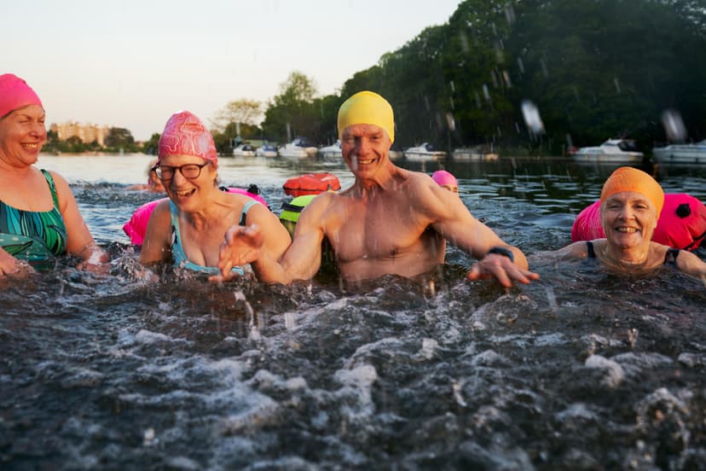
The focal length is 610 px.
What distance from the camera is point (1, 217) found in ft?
18.6

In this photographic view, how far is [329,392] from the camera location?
3.21 metres

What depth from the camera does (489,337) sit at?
160 inches

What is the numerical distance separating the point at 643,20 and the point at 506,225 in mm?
45885

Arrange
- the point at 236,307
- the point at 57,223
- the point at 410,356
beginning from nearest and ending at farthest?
the point at 410,356
the point at 236,307
the point at 57,223

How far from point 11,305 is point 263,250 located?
204 centimetres

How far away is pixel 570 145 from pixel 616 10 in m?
12.3

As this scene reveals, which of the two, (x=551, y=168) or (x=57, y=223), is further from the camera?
(x=551, y=168)

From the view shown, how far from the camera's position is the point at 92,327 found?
4.36 meters

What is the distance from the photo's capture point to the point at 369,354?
12.3 feet

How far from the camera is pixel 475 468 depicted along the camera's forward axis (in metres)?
2.51

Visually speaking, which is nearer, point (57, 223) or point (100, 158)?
point (57, 223)

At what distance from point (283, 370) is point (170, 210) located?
2.50 meters

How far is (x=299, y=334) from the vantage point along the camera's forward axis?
13.7 feet

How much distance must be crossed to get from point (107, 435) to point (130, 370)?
2.52ft

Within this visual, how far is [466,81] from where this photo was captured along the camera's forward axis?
62.4 metres

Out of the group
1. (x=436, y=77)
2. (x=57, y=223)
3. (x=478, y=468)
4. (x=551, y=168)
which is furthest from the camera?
(x=436, y=77)

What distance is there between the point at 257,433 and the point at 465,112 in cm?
6136

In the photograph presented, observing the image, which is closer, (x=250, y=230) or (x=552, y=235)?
(x=250, y=230)

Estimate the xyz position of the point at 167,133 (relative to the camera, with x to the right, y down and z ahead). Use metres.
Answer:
(-1.45, -0.80, 4.75)

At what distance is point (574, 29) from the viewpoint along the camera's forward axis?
173ft

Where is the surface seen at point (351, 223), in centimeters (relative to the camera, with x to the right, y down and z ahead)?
(-1, -11, 555)

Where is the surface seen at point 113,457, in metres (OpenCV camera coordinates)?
(-1.01, 0.94, 2.57)
